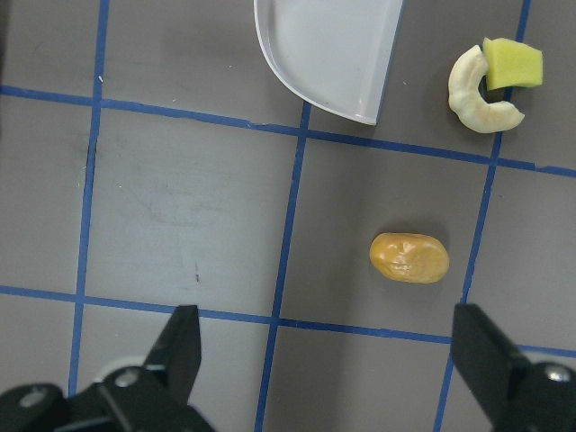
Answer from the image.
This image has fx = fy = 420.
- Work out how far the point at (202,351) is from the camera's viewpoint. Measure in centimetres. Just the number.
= 52.8
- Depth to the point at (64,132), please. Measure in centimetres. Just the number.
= 48.1
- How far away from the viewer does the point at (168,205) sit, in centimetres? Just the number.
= 50.0
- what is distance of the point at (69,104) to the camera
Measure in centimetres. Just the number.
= 47.7
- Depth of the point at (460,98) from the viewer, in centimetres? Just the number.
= 47.6
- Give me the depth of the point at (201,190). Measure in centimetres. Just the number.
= 50.0
